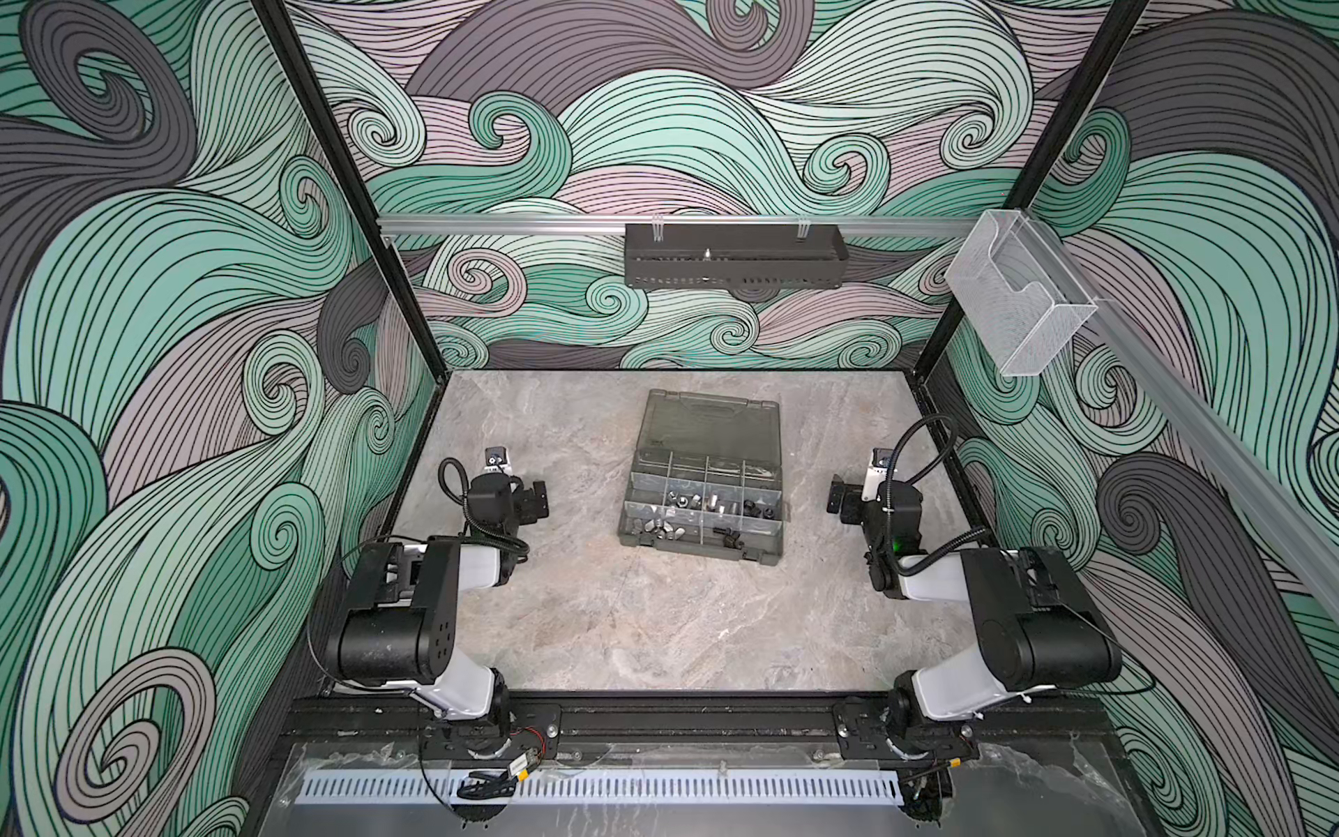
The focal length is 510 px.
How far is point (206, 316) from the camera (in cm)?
63.2
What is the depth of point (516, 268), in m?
1.064
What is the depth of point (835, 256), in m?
0.951
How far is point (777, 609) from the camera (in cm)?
87.4
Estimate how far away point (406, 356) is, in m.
1.127
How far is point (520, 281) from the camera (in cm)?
109.3
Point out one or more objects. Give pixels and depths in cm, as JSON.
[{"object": "black hex bolt", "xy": [731, 540], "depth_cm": 93.4}, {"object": "white slotted cable duct", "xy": [524, 786], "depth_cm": 71.2}]
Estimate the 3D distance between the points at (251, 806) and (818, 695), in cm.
82.2
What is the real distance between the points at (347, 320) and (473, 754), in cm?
74.4
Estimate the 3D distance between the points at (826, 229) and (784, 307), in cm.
22.1
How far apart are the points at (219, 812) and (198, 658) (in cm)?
21.3
